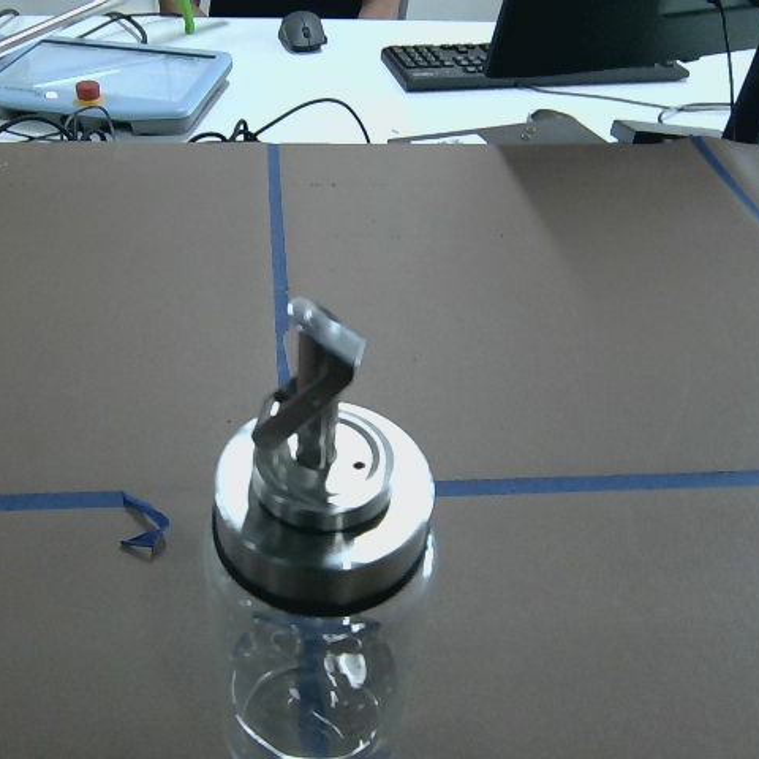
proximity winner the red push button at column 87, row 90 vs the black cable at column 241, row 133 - the black cable
